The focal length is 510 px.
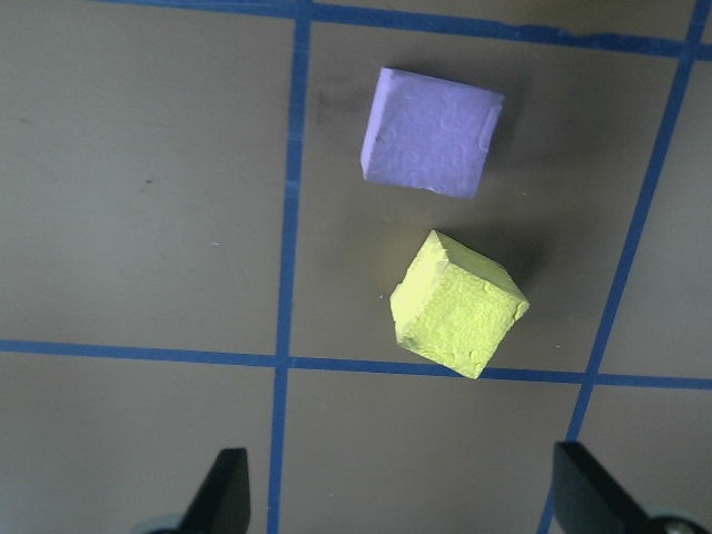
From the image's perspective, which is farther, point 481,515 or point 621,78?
point 481,515

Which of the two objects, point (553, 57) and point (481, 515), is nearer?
point (553, 57)

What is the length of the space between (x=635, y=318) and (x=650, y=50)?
19.1 cm

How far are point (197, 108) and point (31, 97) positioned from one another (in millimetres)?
102

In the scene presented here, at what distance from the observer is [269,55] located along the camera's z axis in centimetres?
31.4

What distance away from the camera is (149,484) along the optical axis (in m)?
0.436

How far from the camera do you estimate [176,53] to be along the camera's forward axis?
31.2 cm

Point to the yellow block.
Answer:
(458, 305)

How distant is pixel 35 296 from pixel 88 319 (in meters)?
0.039

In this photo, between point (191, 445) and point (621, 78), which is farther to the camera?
point (191, 445)

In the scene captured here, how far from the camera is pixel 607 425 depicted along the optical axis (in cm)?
42.9

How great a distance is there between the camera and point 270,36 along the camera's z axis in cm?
31.0

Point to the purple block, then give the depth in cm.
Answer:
(431,131), 27.5 cm

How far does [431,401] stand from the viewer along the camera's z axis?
0.413 m

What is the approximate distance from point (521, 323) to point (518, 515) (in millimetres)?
198

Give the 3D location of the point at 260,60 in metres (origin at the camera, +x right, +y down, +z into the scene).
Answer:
(-0.061, -0.126, 0.315)

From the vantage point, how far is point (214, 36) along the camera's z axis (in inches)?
12.18

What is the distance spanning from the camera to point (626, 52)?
0.320 metres

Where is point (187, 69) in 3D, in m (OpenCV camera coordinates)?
(-0.106, -0.121, 0.316)
